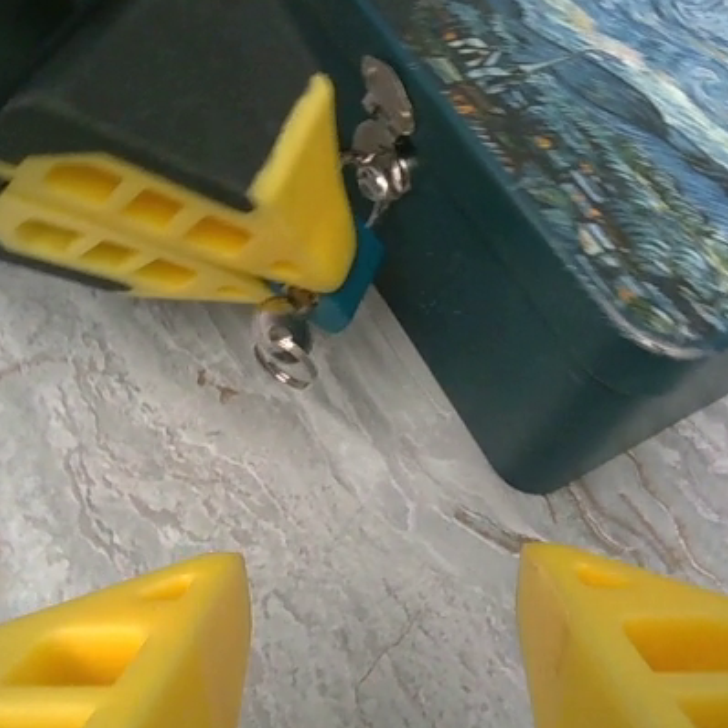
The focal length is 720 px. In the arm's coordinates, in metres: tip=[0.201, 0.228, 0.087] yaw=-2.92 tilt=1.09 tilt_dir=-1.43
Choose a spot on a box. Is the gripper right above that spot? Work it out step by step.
Box: pixel (648, 112)
Going straight down, the gripper lands at: (331, 681)
Gap right in the picture ≈ 0.060 m
Gap up in the picture ≈ 0.100 m
Picture right, in the arm's axes = (cos(yaw), sin(yaw)) = (cos(-2.92), sin(-2.92)) = (-0.976, -0.220)
Picture up, in the arm's axes = (-sin(yaw), cos(yaw)) = (0.220, -0.976)
Move = gap right × picture right + gap up × picture up = 0.060 × (-0.976, -0.220) + 0.100 × (0.220, -0.976) = (-0.037, -0.111) m
New position = tip + move = (0.201, 0.228) + (-0.037, -0.111) = (0.164, 0.117) m
Length of the move = √((-0.037)² + (-0.111)²) = 0.117 m
Lined up (within 0.02 m)? 0.117 ≥ 0.02, so no
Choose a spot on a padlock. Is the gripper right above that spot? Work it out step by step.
Padlock: pixel (363, 264)
Going straight down, the gripper lands at: (331, 681)
Gap right in the picture ≈ 0.002 m
Gap up in the picture ≈ 0.075 m
Picture right, in the arm's axes = (cos(yaw), sin(yaw)) = (cos(-2.92), sin(-2.92)) = (-0.976, -0.220)
Picture up, in the arm's axes = (-sin(yaw), cos(yaw)) = (0.220, -0.976)
Move = gap right × picture right + gap up × picture up = 0.002 × (-0.976, -0.220) + 0.075 × (0.220, -0.976) = (0.015, -0.074) m
New position = tip + move = (0.201, 0.228) + (0.015, -0.074) = (0.216, 0.154) m
Length of the move = √(0.015² + (-0.074)²) = 0.076 m
Lined up (within 0.02 m)? 0.076 ≥ 0.02, so no
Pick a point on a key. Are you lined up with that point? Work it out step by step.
Key: pixel (286, 348)
Going straight down, the gripper lands at: (331, 681)
Gap right in the picture ≈ -0.014 m
Gap up in the picture ≈ 0.052 m
Picture right, in the arm's axes = (cos(yaw), sin(yaw)) = (cos(-2.92), sin(-2.92)) = (-0.976, -0.220)
Picture up, in the arm's axes = (-sin(yaw), cos(yaw)) = (0.220, -0.976)
Move = gap right × picture right + gap up × picture up = -0.014 × (-0.976, -0.220) + 0.052 × (0.220, -0.976) = (0.025, -0.048) m
New position = tip + move = (0.201, 0.228) + (0.025, -0.048) = (0.226, 0.180) m
Length of the move = √(0.025² + (-0.048)²) = 0.054 m
Lined up (within 0.02 m)? 0.054 ≥ 0.02, so no
